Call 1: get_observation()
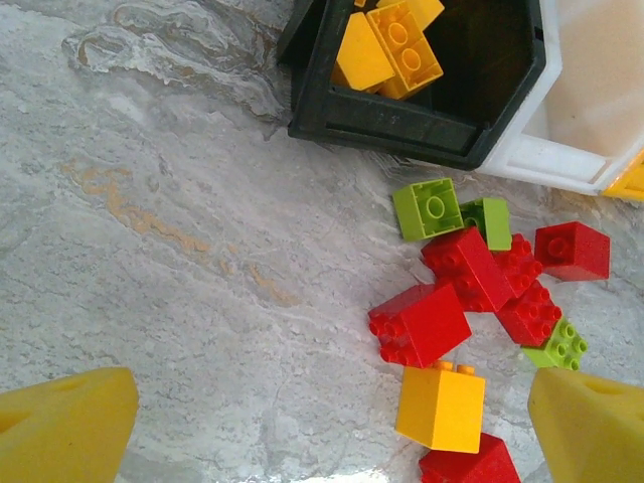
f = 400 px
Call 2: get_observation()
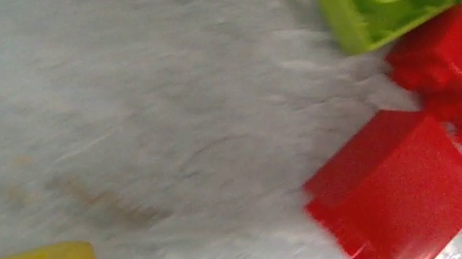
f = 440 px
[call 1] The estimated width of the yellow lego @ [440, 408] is 4.4 cm.
